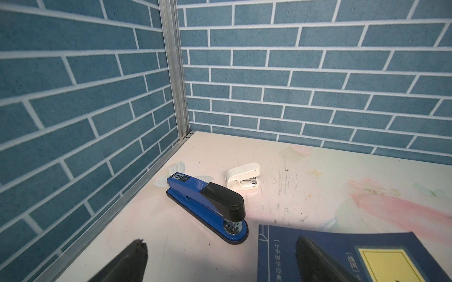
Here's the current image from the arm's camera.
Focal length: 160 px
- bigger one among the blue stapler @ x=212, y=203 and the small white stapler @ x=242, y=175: blue stapler
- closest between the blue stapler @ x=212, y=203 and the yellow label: yellow label
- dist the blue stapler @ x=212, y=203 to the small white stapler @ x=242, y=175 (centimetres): 8.9
